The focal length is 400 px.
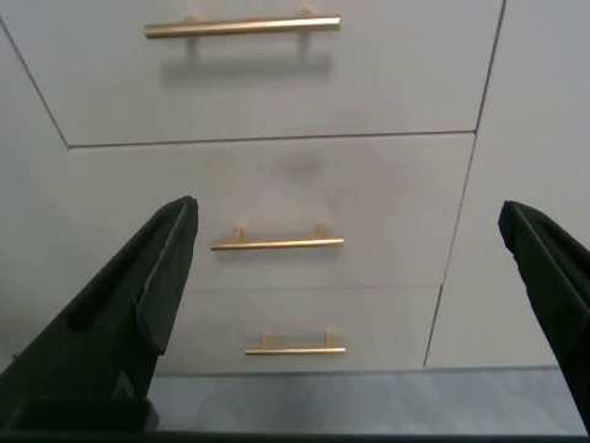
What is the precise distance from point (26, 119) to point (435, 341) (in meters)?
0.570

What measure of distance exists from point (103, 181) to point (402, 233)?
318 millimetres

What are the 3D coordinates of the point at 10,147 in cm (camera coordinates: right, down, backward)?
(-26.8, -7.1, -39.7)

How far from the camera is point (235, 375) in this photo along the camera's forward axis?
2.592ft

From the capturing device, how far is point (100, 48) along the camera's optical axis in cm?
32.6

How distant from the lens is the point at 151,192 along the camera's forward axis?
423mm

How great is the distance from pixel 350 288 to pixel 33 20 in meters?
0.410

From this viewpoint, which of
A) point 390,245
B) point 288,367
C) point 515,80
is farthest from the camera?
point 288,367

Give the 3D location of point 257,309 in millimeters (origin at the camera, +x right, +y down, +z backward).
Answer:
(-50, 120, -552)

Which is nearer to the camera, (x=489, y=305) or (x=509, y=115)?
(x=509, y=115)

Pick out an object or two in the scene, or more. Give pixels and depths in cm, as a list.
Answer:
- drawer fronts (275, 183): 40.5 cm

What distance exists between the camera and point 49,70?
342mm

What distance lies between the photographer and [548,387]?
26.18 inches

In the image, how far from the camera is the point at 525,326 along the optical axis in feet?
1.836

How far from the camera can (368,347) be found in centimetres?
61.0

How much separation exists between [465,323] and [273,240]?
1.015ft

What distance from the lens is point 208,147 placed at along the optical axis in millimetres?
381
